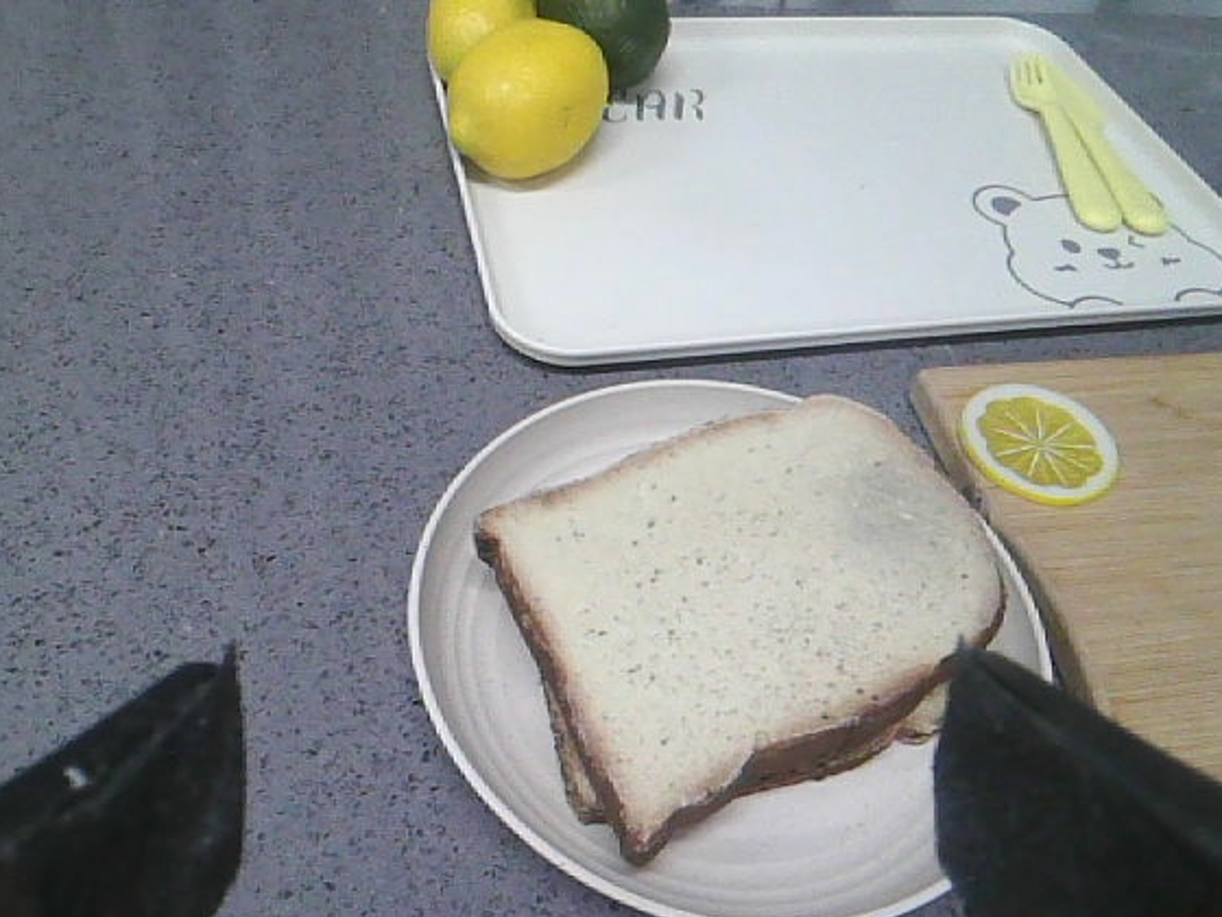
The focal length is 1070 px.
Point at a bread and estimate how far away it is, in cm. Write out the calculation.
Position in the image: (743, 601)
Edges: (546, 693), (980, 526)
Size in pixels = √((980 - 546)² + (693 - 526)²) = 465 px
True size ≈ 14.3 cm
Depth = focal length · true size / size in pixels = 1070 · 14.3 / 465 = 32.9 cm
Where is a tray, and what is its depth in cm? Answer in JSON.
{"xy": [810, 180], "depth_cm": 53.6}
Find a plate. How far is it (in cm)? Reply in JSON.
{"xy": [825, 856], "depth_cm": 30.6}
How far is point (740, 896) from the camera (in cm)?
29.3
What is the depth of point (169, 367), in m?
0.409
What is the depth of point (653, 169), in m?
0.528
